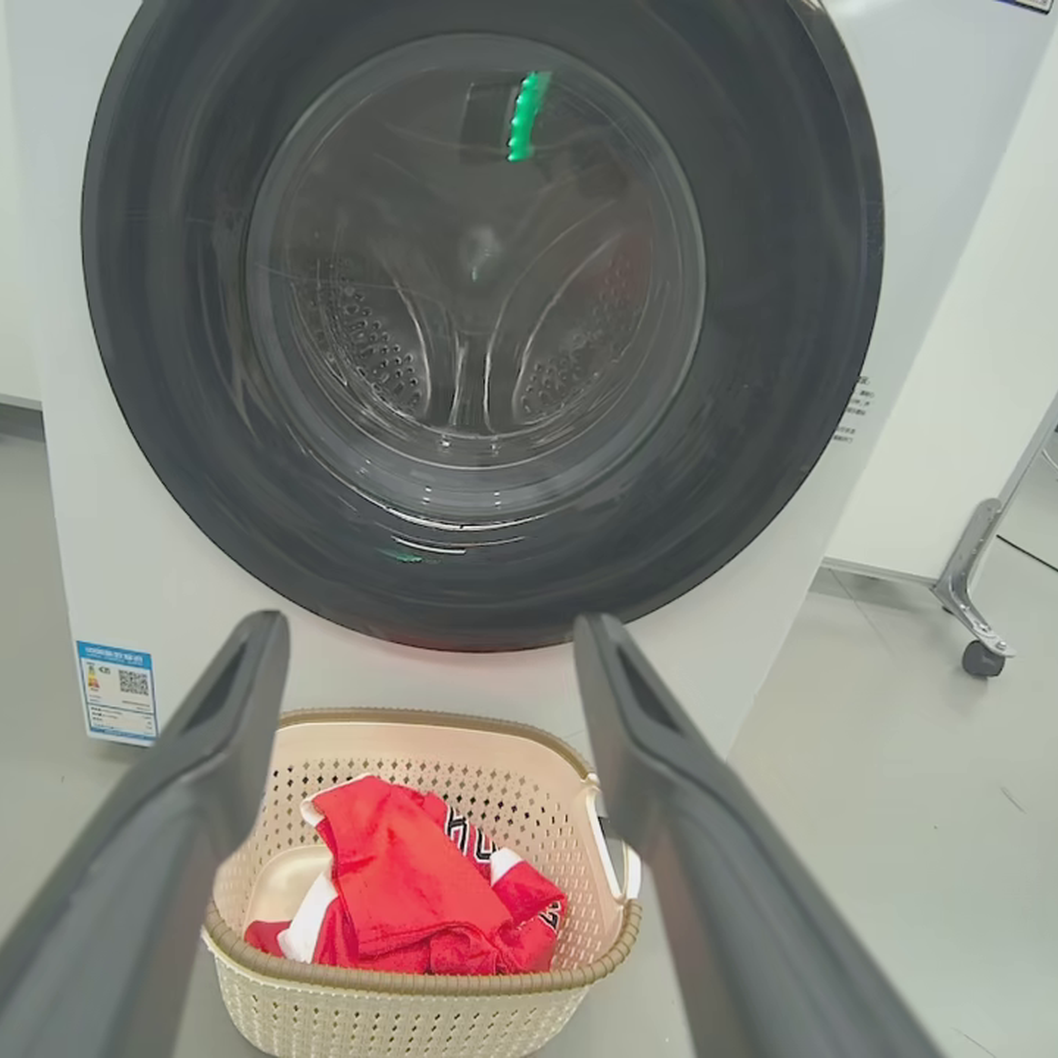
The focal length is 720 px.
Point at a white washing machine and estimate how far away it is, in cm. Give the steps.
Pixel: (492, 259)
Endpoints: (41, 374), (904, 374)
Size in pixels = 904 - 41 = 863 px
Physical size: about 50.3 cm
Distance from the camera = focal length * physical size / size in pixels = 720 * 50.3 / 863 = 42.0 cm
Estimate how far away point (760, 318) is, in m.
0.387
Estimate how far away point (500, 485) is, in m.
0.466
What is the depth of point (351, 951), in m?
0.422
